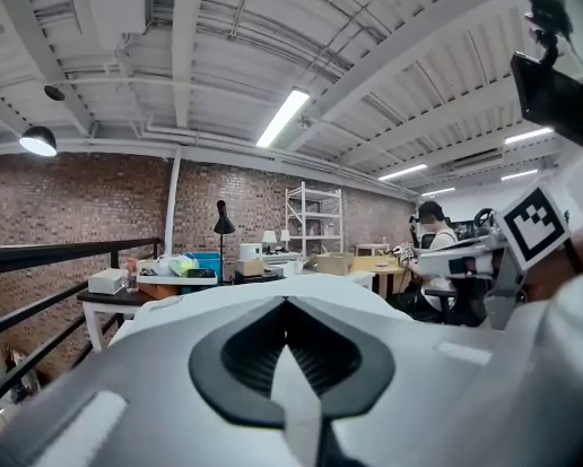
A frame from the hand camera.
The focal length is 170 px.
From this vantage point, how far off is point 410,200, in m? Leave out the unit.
5.92

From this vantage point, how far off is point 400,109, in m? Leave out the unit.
2.09

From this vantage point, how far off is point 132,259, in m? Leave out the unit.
0.81

